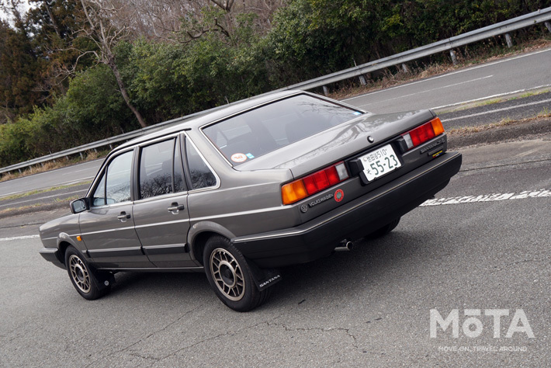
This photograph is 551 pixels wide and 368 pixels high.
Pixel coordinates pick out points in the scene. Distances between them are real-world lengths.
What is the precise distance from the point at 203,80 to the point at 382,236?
23.9m

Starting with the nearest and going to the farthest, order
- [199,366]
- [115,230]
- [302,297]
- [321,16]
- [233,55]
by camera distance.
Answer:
[199,366] < [302,297] < [115,230] < [321,16] < [233,55]

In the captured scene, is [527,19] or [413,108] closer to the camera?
[413,108]

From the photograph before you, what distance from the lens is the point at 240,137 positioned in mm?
4625

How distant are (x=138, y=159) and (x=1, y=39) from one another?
193ft

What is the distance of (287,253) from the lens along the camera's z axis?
3924 mm

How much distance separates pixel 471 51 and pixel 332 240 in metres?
16.9

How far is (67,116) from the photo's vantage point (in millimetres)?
34594

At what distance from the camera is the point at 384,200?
4117 millimetres

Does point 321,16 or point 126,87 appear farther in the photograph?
point 126,87

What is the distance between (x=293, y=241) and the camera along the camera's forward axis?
3.82 metres

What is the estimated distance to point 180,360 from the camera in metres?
3.90

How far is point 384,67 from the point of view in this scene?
21.1 meters

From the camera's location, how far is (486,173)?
20.9 ft

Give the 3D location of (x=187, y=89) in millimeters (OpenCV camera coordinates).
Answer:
(-4712, -5045, 29016)

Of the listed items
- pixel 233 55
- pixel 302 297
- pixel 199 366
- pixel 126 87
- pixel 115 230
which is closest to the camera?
pixel 199 366

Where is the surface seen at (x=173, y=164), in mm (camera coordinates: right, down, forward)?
(-892, -173, 4742)

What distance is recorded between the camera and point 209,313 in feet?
15.4

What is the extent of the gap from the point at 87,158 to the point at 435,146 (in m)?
29.3

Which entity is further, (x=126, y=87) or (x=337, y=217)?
(x=126, y=87)

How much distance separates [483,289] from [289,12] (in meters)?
21.6

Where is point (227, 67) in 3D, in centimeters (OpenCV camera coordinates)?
(-231, -561, 2623)

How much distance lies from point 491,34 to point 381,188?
53.0 feet
